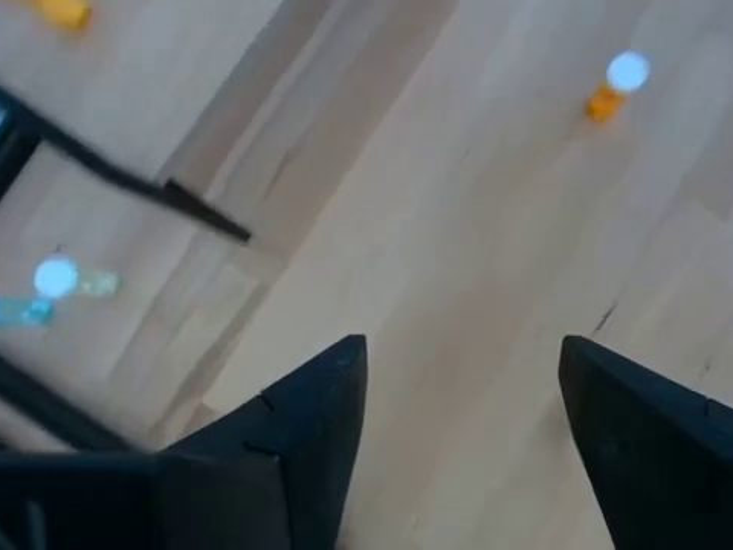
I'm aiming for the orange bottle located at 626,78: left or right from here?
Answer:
Right.
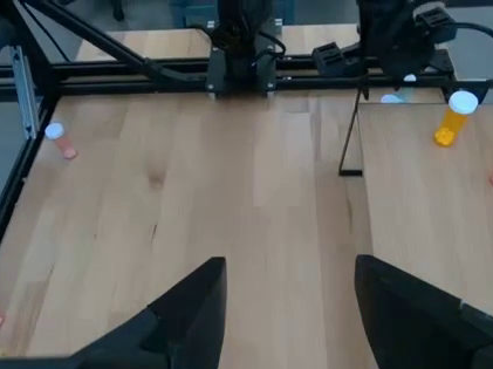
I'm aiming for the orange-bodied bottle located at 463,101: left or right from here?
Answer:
Right.
